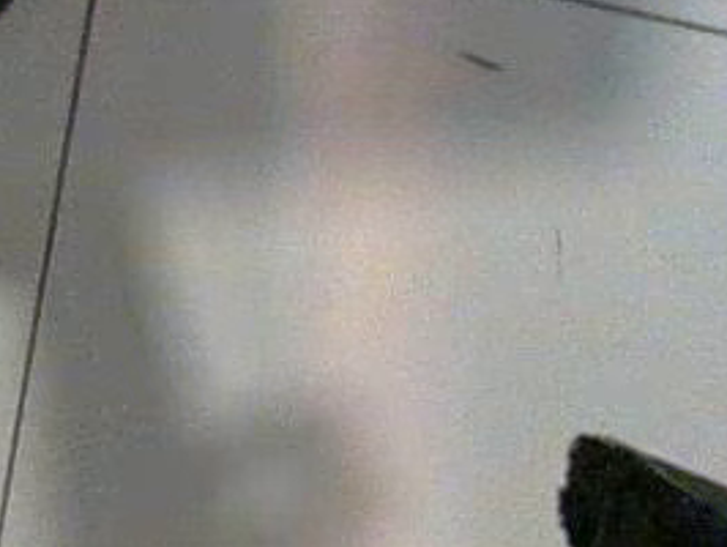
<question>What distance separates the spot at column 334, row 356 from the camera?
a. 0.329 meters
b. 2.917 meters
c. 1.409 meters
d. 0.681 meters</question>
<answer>d</answer>
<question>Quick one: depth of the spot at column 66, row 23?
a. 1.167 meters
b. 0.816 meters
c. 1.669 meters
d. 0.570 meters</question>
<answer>d</answer>
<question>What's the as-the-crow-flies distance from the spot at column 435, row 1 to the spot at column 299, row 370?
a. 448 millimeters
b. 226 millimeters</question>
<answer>b</answer>
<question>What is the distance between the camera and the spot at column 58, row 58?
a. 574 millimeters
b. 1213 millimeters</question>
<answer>a</answer>
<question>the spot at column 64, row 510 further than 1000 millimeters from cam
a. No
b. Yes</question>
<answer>a</answer>
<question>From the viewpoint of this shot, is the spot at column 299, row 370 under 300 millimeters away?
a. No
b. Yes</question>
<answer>a</answer>
